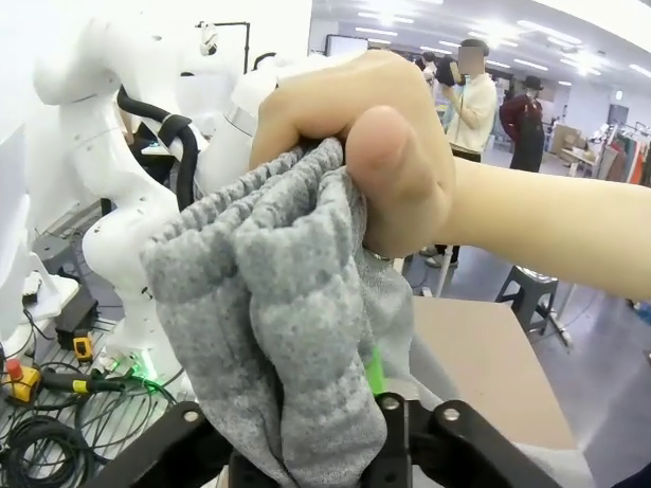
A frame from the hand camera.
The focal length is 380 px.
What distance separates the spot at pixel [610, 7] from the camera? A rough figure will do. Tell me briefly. The spot at pixel [610, 7] has a depth from the camera of 3.0 m.
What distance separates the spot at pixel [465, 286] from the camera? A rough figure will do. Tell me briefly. The spot at pixel [465, 286] has a depth from the camera of 2.7 m.
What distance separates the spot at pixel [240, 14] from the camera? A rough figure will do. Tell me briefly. The spot at pixel [240, 14] has a depth from the camera of 3.6 m.
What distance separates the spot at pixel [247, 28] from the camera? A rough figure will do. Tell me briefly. The spot at pixel [247, 28] has a depth from the camera of 2.2 m.
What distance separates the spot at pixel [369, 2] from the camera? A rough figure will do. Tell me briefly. The spot at pixel [369, 2] has a depth from the camera of 5.0 m.
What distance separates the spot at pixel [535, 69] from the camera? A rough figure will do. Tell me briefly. The spot at pixel [535, 69] has a depth from the camera of 5.2 m.
